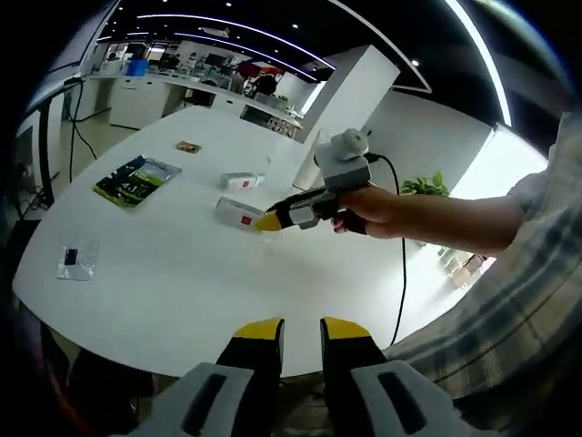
range to the surface at (265,123): 285 centimetres
the surface at (186,360) camera distance: 12 centimetres
measured depth of the surface at (296,100): 503 centimetres
Distance (the surface at (265,123), the surface at (146,157)): 305 centimetres
